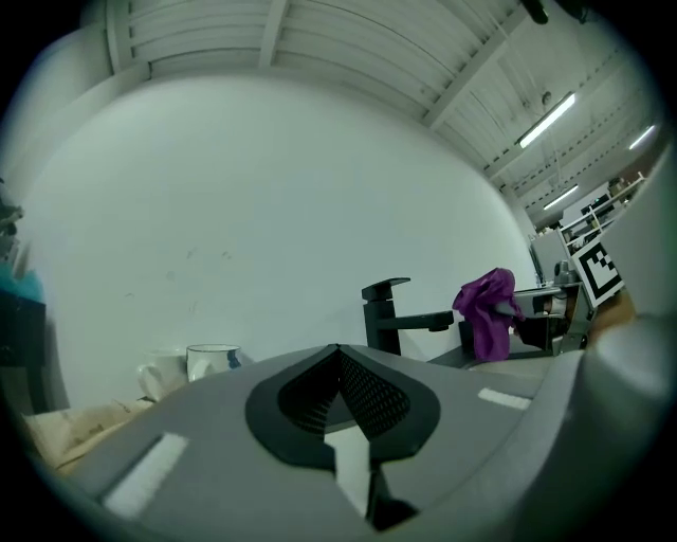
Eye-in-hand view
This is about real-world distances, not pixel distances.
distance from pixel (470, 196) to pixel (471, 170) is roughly 85.1 centimeters
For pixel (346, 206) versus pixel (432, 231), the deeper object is pixel (432, 231).
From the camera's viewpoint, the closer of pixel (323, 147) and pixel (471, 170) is pixel (323, 147).
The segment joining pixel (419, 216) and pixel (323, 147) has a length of 40.8 centimeters.
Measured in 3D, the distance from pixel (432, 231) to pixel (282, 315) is 53.8 centimeters.
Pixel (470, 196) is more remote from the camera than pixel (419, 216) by 36.2 centimeters.
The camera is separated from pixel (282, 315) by 26.7 centimeters.
